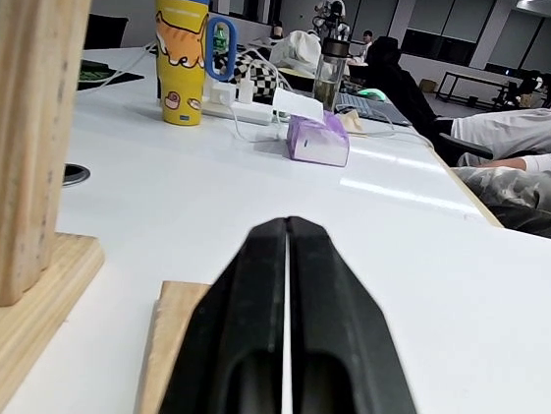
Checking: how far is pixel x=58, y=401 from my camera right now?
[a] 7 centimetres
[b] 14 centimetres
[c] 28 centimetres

b

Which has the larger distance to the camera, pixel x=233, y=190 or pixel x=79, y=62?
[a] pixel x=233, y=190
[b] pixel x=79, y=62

a

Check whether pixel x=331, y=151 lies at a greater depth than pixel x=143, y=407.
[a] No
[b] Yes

b

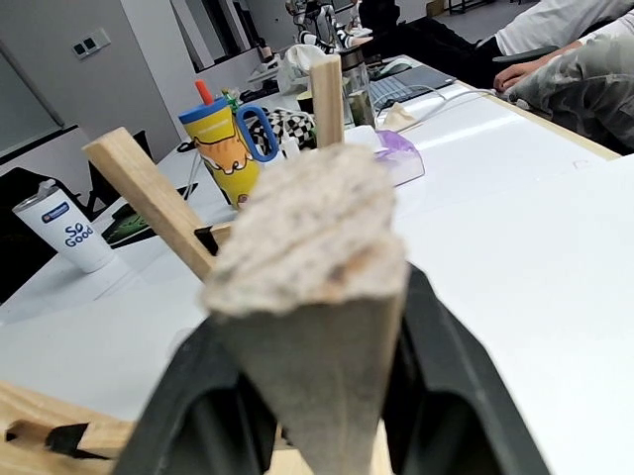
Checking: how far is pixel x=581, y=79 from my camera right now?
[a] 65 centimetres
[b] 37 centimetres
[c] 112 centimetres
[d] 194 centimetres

a

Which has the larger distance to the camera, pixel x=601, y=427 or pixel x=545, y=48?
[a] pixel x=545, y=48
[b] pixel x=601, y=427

a

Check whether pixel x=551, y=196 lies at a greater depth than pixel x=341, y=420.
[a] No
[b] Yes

b

